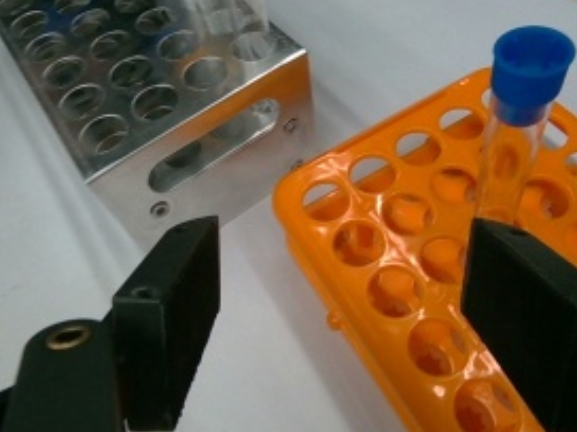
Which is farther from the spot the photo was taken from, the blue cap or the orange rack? The orange rack.
